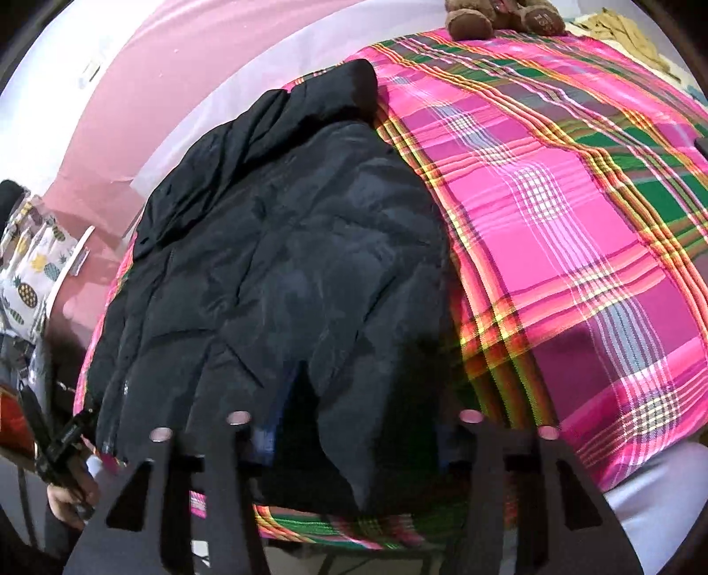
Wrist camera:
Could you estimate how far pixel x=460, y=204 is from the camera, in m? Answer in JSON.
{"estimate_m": 0.143}

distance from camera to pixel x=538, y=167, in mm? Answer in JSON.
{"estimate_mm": 128}

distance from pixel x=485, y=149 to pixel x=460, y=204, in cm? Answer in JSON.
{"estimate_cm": 6.8}

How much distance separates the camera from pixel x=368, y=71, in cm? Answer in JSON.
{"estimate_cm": 26.5}

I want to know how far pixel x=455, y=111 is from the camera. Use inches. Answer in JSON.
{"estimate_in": 8.2}

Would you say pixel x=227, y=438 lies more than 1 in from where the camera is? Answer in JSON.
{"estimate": true}

